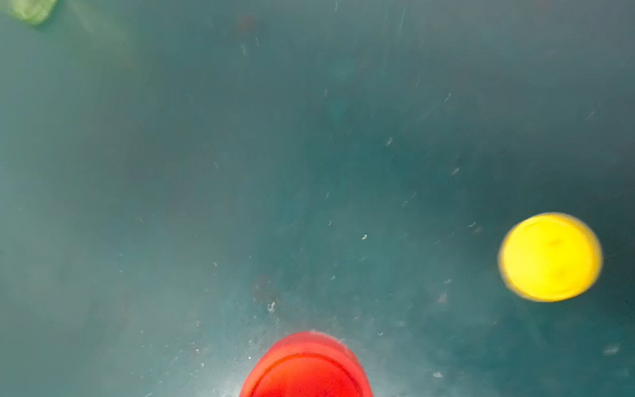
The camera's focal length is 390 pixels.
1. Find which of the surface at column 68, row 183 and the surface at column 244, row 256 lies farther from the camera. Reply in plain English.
The surface at column 68, row 183 lies farther out.
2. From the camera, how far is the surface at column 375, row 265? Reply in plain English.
That's 23.3 cm.
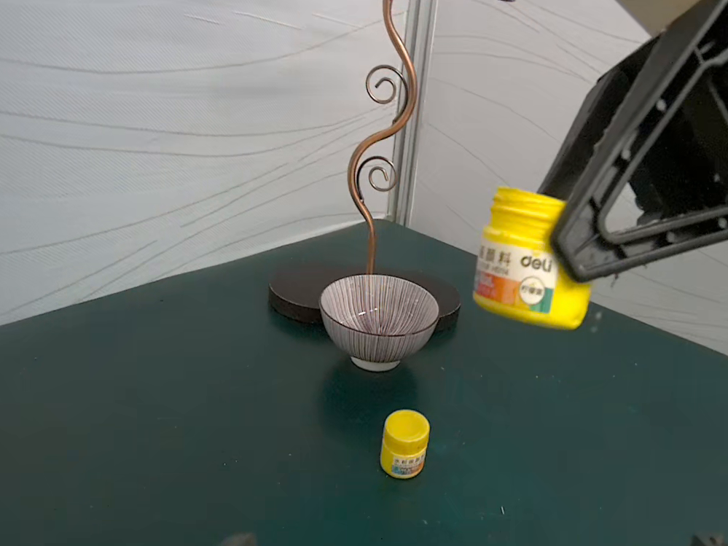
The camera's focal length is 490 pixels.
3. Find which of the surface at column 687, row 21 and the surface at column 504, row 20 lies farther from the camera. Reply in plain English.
The surface at column 504, row 20 lies farther out.
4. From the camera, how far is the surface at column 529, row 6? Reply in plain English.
That's 66.4 cm.
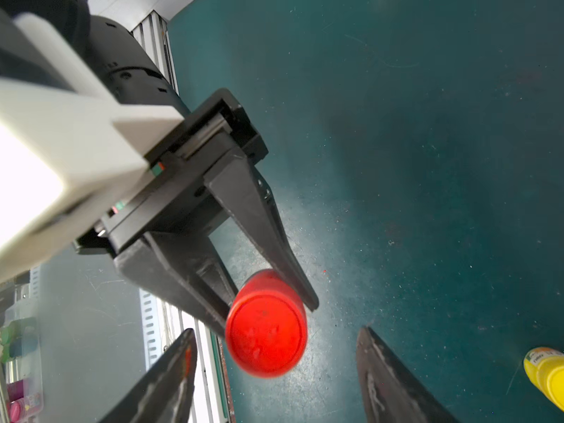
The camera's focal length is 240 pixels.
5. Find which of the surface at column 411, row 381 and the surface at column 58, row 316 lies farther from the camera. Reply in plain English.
The surface at column 58, row 316 lies farther out.
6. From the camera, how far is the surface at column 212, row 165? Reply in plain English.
That's 11.0 cm.
